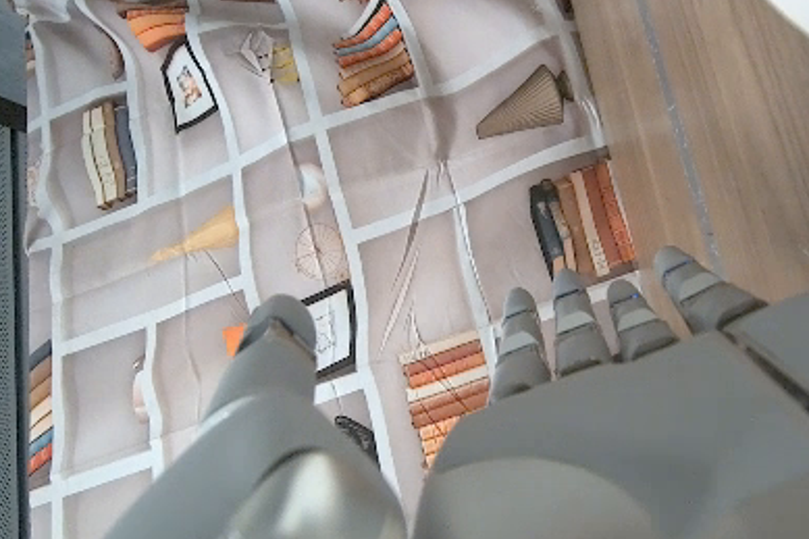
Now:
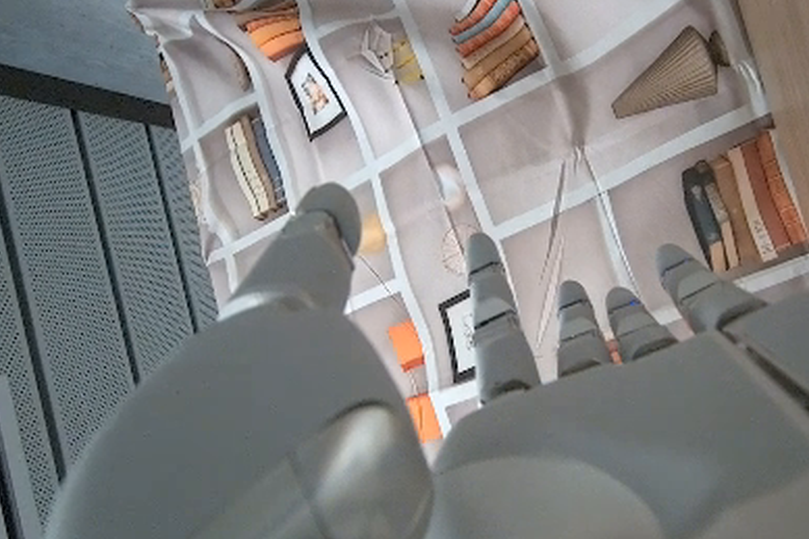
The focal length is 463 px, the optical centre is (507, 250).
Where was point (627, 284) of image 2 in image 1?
[474, 291]
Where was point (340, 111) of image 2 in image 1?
[211, 105]
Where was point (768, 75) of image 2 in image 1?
[605, 114]
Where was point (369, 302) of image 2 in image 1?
[206, 300]
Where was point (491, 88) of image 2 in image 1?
[365, 98]
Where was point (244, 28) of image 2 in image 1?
[123, 15]
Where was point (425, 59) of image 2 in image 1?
[303, 63]
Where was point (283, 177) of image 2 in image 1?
[139, 167]
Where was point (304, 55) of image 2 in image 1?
[182, 46]
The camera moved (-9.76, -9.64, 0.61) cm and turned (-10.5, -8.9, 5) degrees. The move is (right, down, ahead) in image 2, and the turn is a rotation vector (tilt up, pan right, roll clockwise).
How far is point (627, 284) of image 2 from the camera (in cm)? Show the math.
Match in image 1: (474, 291)
Lens distortion: small
Corrected for the turn = (474, 291) rotated by (10.5, 8.9, -5) degrees = (546, 205)
Parallax in x = 546 - 627 = -81 px
Pixels from centre = 546 - 507 = 39 px
Depth = (focal length * move right - pixels from centre * move ahead) / parallax = (463 * (-9.76) - 39 * 0.61) / (-81) = (-4518.88 - 23.79) / (-81) = -4542.67 / (-81) = 56.1 cm
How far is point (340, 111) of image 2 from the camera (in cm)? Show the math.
Match in image 1: (211, 105)
Lens distortion: small, but non-square pixels can throw off triangulation
Depth ~ 68.4 cm
